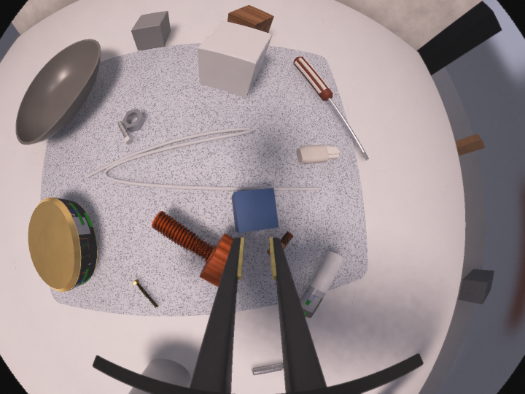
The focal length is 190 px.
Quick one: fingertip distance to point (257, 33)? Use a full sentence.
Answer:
The distance separating point (257, 33) from the fingertips is 17.8 cm.
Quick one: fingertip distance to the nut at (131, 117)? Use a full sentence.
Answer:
The distance separating the nut at (131, 117) from the fingertips is 16.3 cm.
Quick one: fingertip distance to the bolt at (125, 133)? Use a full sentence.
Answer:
The distance separating the bolt at (125, 133) from the fingertips is 15.2 cm.
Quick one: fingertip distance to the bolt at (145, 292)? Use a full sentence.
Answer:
The distance separating the bolt at (145, 292) from the fingertips is 11.3 cm.
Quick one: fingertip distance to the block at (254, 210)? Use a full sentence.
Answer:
The distance separating the block at (254, 210) from the fingertips is 2.2 cm.
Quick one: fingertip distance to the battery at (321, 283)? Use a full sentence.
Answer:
The distance separating the battery at (321, 283) from the fingertips is 8.1 cm.
